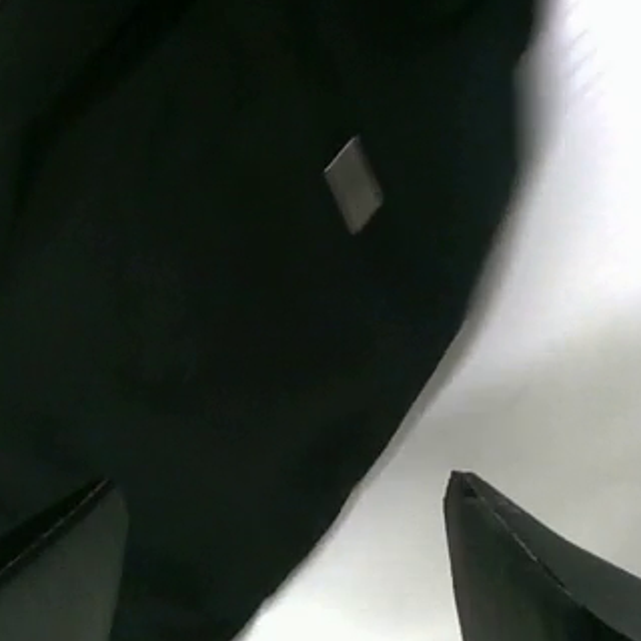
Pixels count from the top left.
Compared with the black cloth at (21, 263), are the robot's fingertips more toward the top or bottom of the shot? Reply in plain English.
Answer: The robot's fingertips are nearer the bottom of the shot than the black cloth at (21, 263).
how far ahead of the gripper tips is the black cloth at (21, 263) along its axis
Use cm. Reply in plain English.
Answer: 11.8 centimeters or so.
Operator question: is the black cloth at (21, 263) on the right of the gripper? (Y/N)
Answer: N
